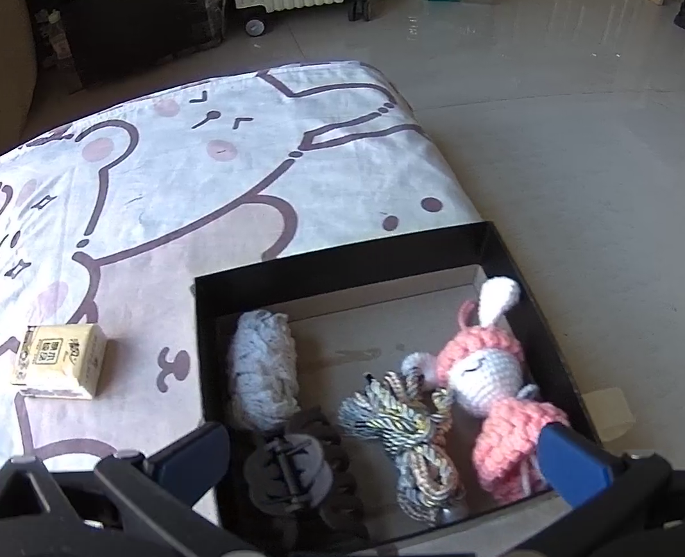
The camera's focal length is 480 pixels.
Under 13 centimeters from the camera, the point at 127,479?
yes
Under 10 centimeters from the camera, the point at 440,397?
no
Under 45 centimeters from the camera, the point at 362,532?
yes
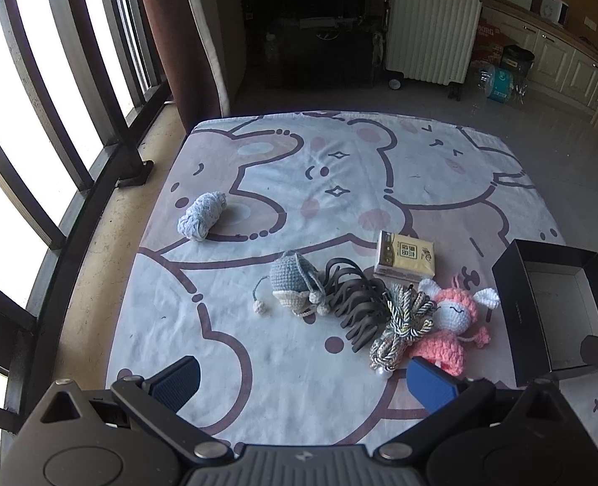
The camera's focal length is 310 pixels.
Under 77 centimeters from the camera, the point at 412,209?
yes
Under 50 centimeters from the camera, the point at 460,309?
yes
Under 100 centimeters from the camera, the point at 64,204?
yes
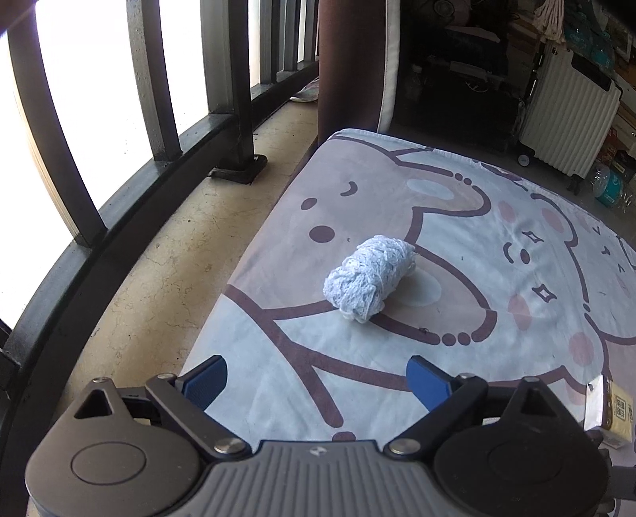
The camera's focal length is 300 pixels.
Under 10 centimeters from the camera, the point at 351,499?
yes
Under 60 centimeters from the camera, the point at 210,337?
yes
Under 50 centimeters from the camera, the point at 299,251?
yes
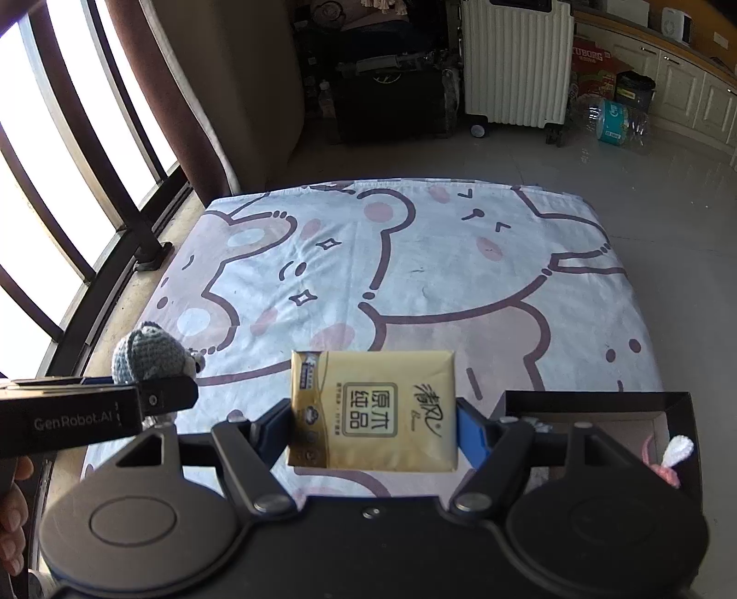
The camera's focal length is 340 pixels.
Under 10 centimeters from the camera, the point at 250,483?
yes
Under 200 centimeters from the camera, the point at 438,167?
yes
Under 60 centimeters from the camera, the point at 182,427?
yes
